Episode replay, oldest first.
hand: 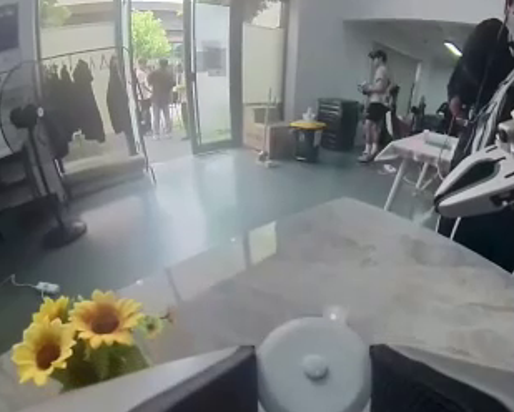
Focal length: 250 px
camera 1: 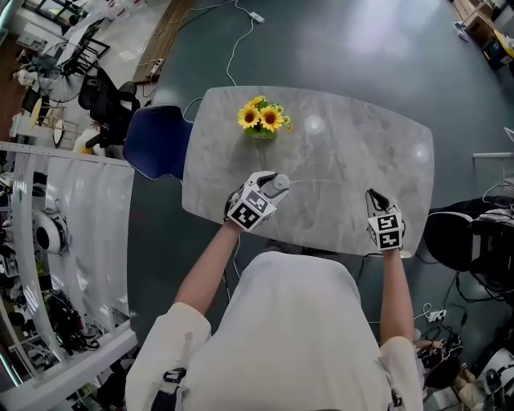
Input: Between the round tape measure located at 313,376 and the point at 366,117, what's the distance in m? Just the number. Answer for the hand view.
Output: 4.05
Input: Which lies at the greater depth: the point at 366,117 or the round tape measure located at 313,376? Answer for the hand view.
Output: point at 366,117
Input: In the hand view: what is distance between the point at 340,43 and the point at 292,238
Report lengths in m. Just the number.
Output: 5.14
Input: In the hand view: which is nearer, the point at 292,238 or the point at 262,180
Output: point at 292,238
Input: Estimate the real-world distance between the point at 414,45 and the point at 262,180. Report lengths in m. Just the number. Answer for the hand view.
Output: 5.53
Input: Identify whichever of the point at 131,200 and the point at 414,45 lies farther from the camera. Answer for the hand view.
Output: point at 414,45
